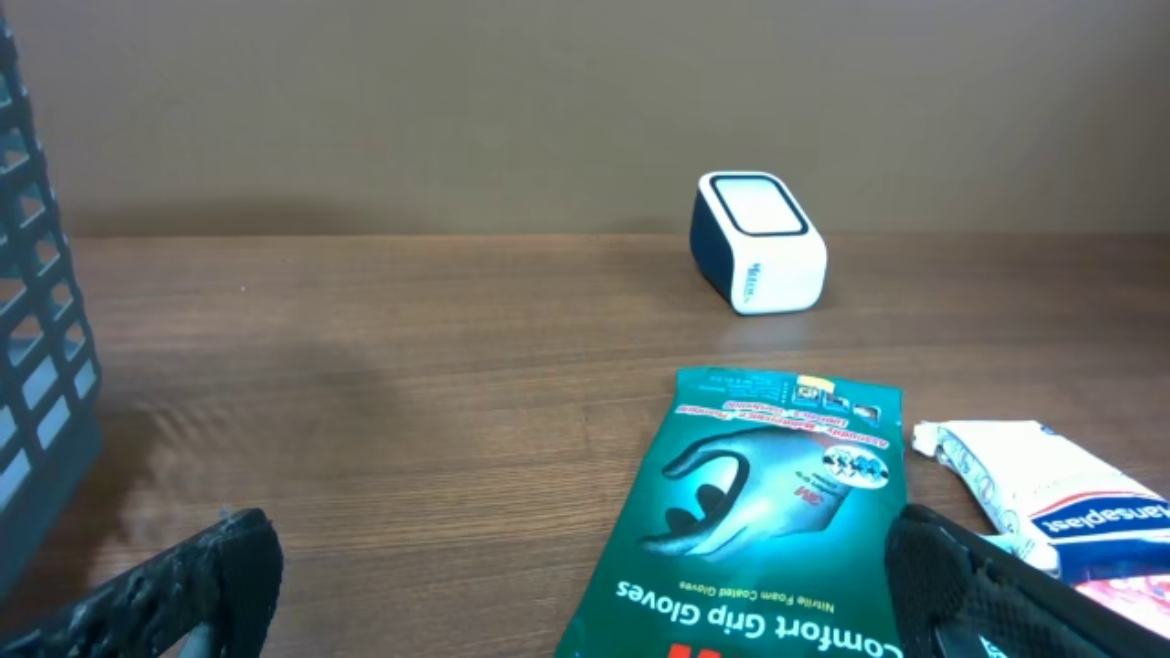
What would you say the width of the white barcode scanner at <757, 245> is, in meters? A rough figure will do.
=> Probably around 0.12 meters.
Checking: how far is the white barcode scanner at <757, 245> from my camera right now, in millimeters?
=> Approximately 486 millimeters.
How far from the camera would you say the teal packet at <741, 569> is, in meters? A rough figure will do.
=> The teal packet at <741, 569> sits about 0.27 meters away.
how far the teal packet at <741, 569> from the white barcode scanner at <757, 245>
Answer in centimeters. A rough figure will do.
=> approx 29 centimeters
